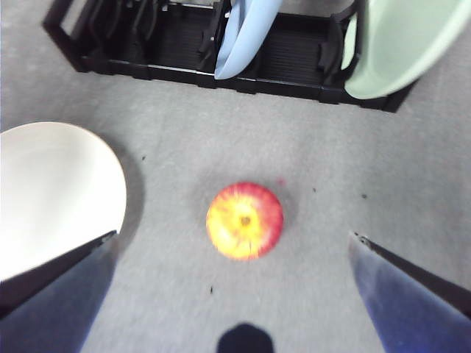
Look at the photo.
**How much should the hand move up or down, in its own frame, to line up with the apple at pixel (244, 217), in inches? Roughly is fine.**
Move the gripper 3 inches down.

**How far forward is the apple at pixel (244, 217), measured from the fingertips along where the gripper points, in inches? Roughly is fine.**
That'd be 6 inches.

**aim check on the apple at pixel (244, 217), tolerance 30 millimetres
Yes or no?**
no

